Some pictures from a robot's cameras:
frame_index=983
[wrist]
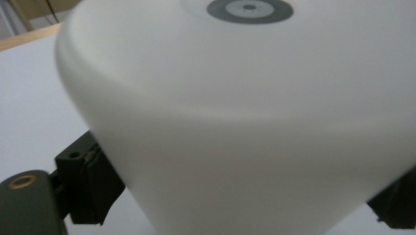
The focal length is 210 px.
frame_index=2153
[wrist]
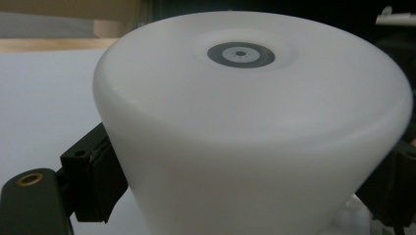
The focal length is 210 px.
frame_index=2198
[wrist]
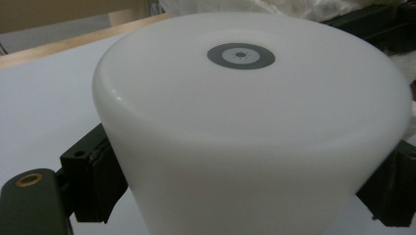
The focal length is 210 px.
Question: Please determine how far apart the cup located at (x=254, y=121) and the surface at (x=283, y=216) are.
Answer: The distance is about 2.7 cm.

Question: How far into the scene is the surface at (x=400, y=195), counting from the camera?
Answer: It's roughly 6.7 cm from the lens.

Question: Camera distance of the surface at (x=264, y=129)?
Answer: Roughly 4.7 cm from the viewpoint.

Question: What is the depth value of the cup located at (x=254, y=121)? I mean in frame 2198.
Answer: Depth: 4.8 cm.

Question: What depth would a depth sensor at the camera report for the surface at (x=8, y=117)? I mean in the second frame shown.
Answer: 21.3 cm or so.

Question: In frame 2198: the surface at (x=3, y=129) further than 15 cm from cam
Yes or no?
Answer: yes

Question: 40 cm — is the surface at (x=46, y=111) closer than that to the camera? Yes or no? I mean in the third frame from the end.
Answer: yes

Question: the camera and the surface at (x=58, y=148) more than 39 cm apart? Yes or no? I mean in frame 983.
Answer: no

